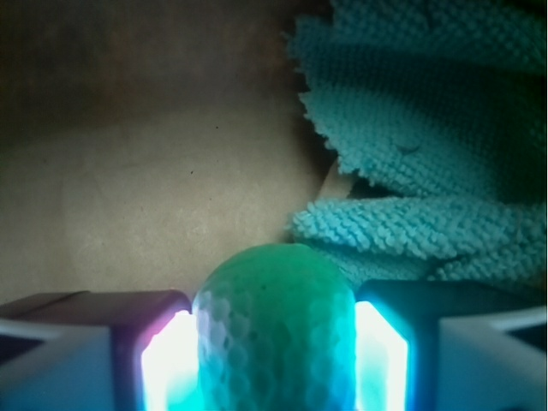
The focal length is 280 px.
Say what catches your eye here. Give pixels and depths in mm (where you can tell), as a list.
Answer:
- green ball (276,325)
- teal cloth (419,128): 66 mm

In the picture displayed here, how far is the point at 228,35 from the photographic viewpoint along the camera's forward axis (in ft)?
0.225

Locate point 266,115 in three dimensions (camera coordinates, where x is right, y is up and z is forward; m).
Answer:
(0.002, 0.028, 0.082)

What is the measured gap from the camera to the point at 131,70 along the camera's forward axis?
6.9 cm

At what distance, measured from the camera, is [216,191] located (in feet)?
0.262

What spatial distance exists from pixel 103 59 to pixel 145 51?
0.010 metres

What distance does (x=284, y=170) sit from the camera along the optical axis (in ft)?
0.273

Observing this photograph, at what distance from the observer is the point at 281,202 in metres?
0.082

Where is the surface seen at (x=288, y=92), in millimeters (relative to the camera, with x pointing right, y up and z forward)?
(8, 34, 82)

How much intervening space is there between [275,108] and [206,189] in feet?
0.102

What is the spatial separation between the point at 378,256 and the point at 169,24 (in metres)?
0.073

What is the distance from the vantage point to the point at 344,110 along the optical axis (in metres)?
0.069

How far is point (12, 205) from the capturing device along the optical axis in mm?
69

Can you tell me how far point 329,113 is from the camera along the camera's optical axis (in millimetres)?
69
